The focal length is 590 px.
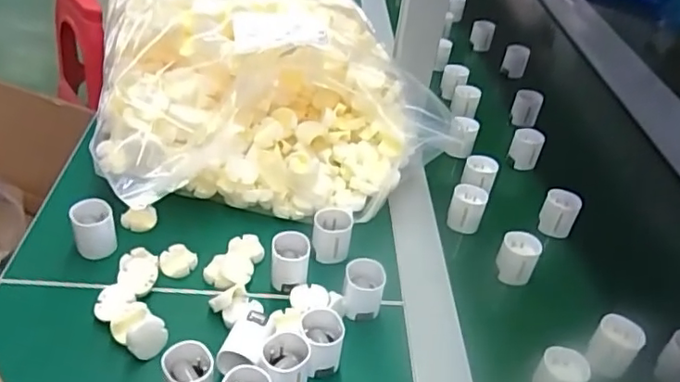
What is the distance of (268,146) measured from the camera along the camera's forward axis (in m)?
0.515

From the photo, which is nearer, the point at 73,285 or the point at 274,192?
the point at 73,285

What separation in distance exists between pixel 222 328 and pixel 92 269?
0.385 feet

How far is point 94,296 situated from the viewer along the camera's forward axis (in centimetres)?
42.1

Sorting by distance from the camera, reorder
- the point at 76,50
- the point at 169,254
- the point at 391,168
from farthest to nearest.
the point at 76,50 > the point at 391,168 > the point at 169,254

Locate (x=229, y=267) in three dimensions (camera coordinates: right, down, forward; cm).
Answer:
(-8.4, 5.8, 44.7)

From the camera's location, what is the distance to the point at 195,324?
0.412m

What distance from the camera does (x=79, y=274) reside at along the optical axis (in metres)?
0.439

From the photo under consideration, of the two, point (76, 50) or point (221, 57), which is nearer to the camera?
point (221, 57)

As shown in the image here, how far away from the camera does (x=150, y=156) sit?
1.486 feet

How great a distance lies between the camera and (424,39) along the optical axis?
0.747 metres

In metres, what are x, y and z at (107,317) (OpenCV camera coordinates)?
(-0.158, 0.086, 0.400)

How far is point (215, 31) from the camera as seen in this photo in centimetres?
49.1

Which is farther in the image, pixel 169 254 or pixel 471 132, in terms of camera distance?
pixel 471 132

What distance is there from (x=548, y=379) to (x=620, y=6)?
3.412ft

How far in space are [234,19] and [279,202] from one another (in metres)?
0.159

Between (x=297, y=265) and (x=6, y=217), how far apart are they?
70.9 centimetres

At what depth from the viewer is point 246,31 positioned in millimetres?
496

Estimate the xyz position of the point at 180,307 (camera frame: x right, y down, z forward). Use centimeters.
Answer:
(-11.5, 8.4, 42.6)

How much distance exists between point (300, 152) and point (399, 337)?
186 mm

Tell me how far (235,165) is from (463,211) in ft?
0.674

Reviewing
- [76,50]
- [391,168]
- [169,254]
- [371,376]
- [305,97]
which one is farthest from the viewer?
[76,50]

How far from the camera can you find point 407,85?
525 millimetres
